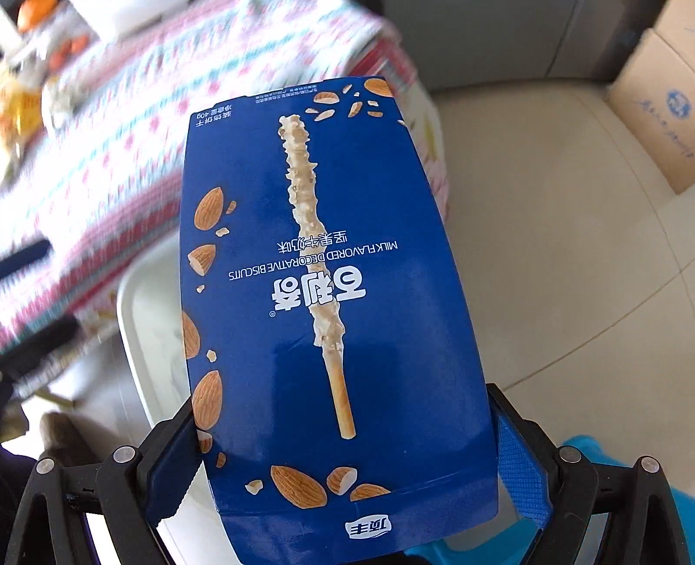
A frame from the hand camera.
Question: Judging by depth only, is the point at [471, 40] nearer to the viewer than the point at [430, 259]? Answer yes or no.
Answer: No

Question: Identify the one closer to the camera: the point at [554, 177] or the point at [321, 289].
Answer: The point at [321, 289]

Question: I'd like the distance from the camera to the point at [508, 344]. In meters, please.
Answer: 0.438 m

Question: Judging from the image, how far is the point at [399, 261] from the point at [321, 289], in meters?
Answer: 0.027 m

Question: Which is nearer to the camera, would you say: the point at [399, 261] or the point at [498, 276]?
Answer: The point at [399, 261]

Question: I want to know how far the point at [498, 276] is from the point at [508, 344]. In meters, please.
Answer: 0.111 m

